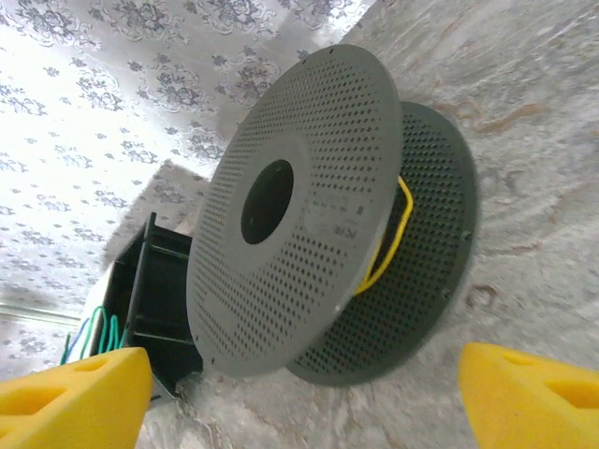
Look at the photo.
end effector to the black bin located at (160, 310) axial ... 207 mm.
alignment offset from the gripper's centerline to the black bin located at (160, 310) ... 132 mm left, then 147 mm down.
